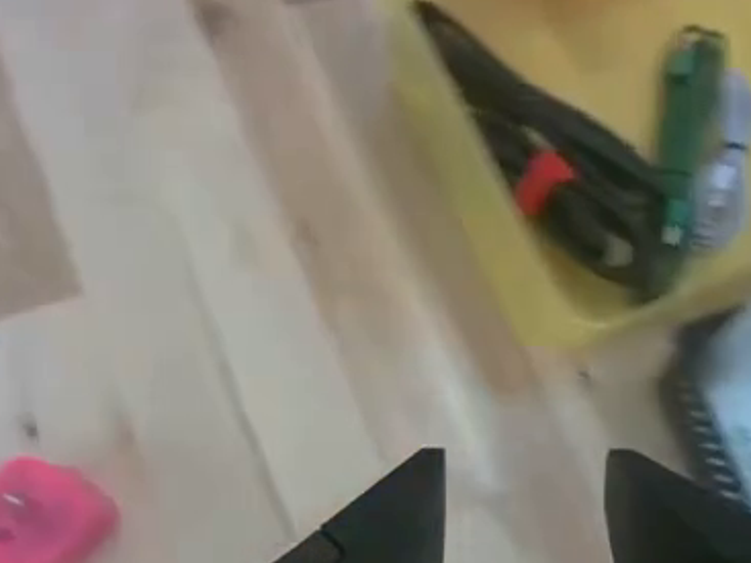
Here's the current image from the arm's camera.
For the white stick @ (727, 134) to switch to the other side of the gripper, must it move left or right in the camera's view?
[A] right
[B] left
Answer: [B]
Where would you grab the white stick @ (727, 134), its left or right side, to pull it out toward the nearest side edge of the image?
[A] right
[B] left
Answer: [A]
